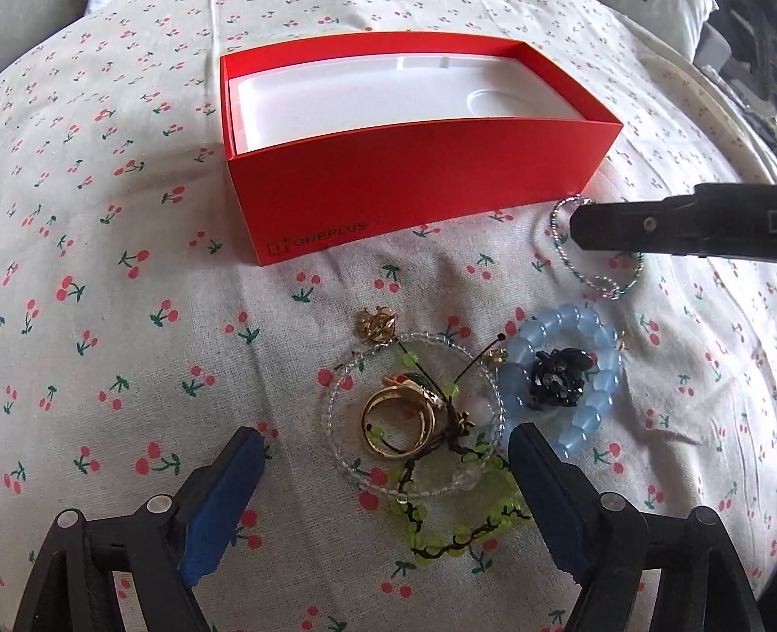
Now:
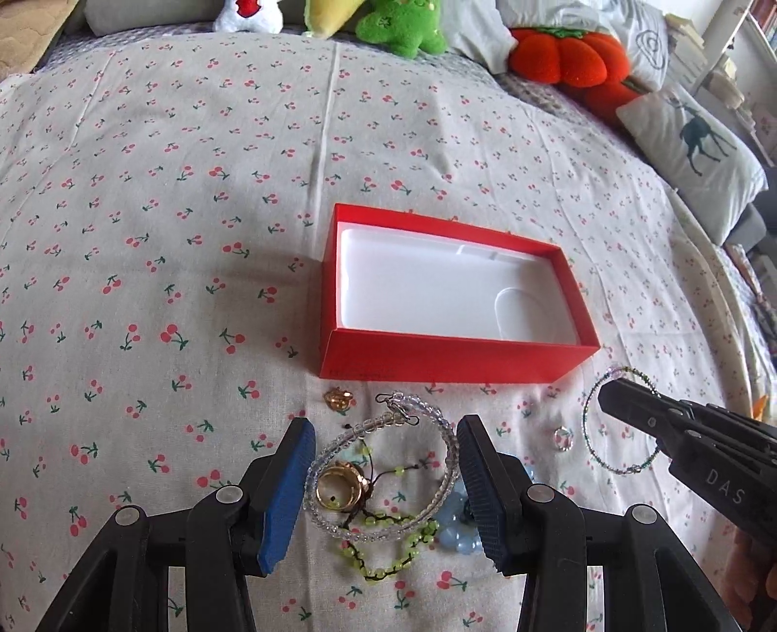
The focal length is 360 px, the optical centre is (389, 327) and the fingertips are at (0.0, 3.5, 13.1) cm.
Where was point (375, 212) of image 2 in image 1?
[273, 51]
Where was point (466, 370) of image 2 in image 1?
[462, 189]
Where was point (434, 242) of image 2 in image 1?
[364, 63]
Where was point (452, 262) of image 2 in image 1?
[394, 79]
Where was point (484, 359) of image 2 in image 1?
[481, 163]
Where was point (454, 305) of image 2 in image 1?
[412, 115]
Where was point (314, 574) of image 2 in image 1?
[331, 560]
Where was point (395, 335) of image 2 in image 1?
[327, 137]
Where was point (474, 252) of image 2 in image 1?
[420, 63]
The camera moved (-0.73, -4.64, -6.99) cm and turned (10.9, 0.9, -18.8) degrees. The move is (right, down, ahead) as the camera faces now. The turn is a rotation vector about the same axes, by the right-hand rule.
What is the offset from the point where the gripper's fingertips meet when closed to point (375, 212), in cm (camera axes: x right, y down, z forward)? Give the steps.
In image 1: (273, 51)
Lens distortion: too large to triangulate
Estimated depth ≈ 22.5 cm
Right of the camera ≈ -0.9 cm
Down from the camera ≈ -7.4 cm
Offset = (right, down, depth) - fingertips = (-0.9, -7.4, 22.5) - (0.0, 3.5, 13.1) = (-0.9, -10.9, 9.4) cm
Is that point where the fingertips would close? no
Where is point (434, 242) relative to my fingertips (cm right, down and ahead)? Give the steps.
In image 1: (364, 63)
Lens distortion: too large to triangulate
Estimated depth ≈ 24.1 cm
Right of the camera = (x - centre x) * depth / focal length = (434 - 389) * 24.1 / 360 = 3.0 cm
Down from the camera = (y - centre y) * depth / focal length = (242 - 327) * 24.1 / 360 = -5.7 cm
Offset = (right, down, depth) - fingertips = (3.0, -5.7, 24.1) - (0.0, 3.5, 13.1) = (3.0, -9.2, 11.0) cm
Is that point where the fingertips would close? no
